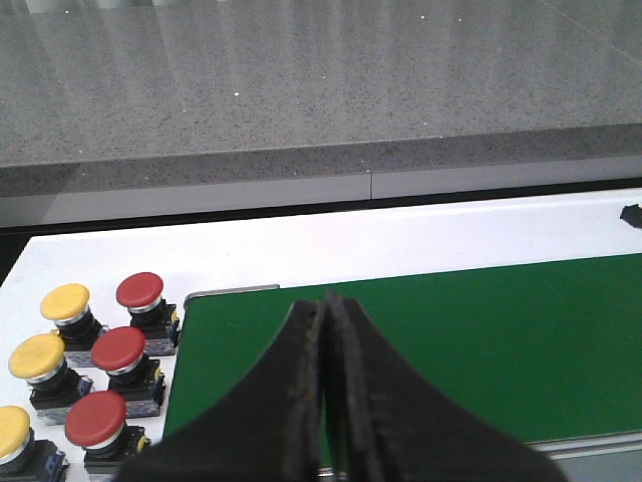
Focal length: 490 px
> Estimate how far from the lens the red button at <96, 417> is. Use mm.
I'd estimate 325 mm.
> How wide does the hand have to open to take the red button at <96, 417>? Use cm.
Around 3.8 cm, I'd say.
